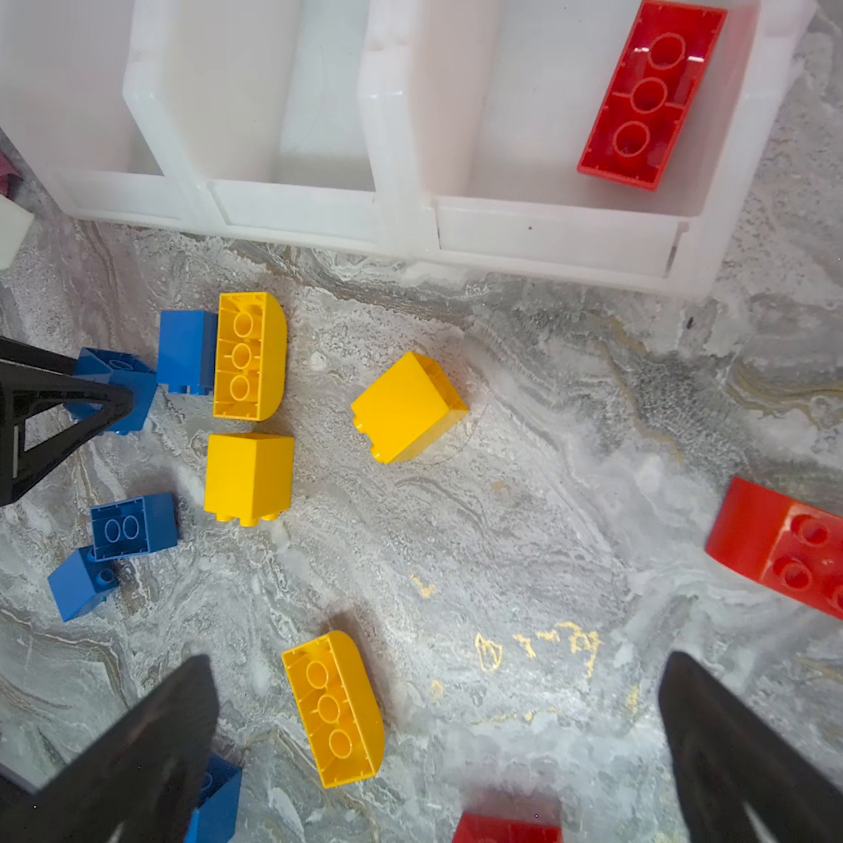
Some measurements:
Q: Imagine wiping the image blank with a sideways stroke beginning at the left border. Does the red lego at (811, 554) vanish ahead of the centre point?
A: no
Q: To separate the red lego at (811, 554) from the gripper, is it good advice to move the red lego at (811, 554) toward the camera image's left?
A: no
